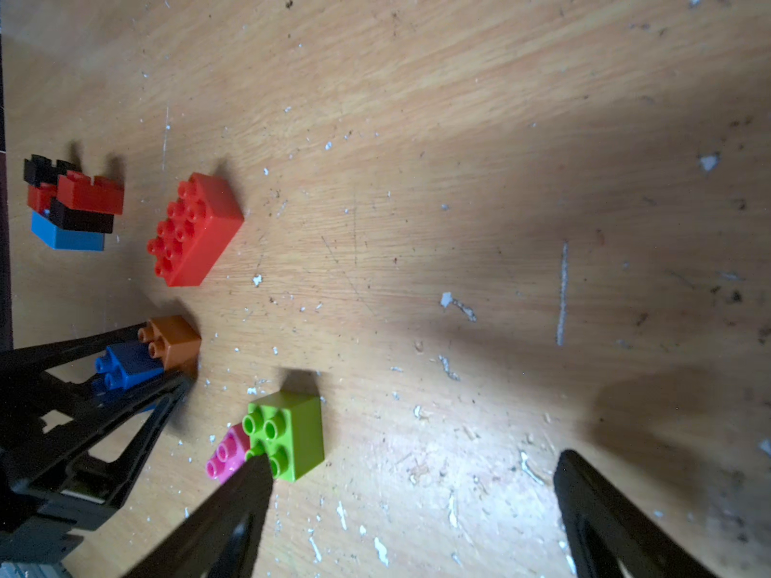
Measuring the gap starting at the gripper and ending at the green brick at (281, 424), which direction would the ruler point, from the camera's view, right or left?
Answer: left
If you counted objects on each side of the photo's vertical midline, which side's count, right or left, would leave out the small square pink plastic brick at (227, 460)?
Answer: right
